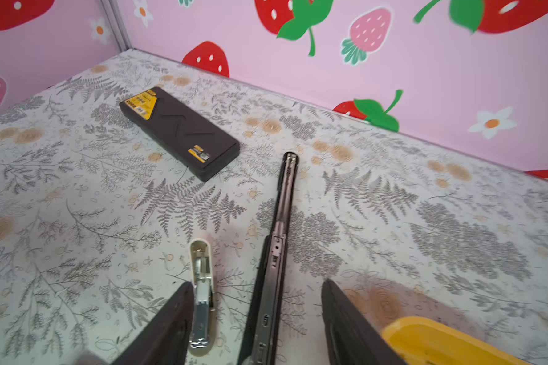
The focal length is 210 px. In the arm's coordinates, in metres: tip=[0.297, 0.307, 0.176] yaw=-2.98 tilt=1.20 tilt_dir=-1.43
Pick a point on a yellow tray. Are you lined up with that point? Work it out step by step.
Yellow tray: pixel (428, 343)
Spot straight below the gripper: (248, 336)
Error right in the picture ≈ 0.172 m
Error up in the picture ≈ -0.008 m
Picture right, in the arm's axes = (cos(yaw), sin(yaw)) = (cos(-2.98), sin(-2.98)) = (-0.987, -0.161)
Picture up, in the arm's axes = (-sin(yaw), cos(yaw)) = (0.161, -0.987)
Move = error right × picture right + error up × picture up = 0.172 × (-0.987, -0.161) + (-0.008) × (0.161, -0.987) = (-0.171, -0.020) m
New position = tip + move = (0.297, 0.307) + (-0.171, -0.020) = (0.126, 0.287) m
Distance to move = √((-0.171)² + (-0.020)²) = 0.172 m
Lined up (within 0.02 m)? 0.172 ≥ 0.02, so no
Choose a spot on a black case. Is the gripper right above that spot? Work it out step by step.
Black case: pixel (180, 129)
Spot straight below the gripper: (248, 336)
Error right in the picture ≈ -0.128 m
Error up in the picture ≈ 0.278 m
Picture right, in the arm's axes = (cos(yaw), sin(yaw)) = (cos(-2.98), sin(-2.98)) = (-0.987, -0.161)
Picture up, in the arm's axes = (-sin(yaw), cos(yaw)) = (0.161, -0.987)
Move = error right × picture right + error up × picture up = -0.128 × (-0.987, -0.161) + 0.278 × (0.161, -0.987) = (0.171, -0.254) m
New position = tip + move = (0.297, 0.307) + (0.171, -0.254) = (0.468, 0.053) m
Distance to move = √(0.171² + (-0.254)²) = 0.306 m
Lined up (within 0.02 m)? 0.306 ≥ 0.02, so no
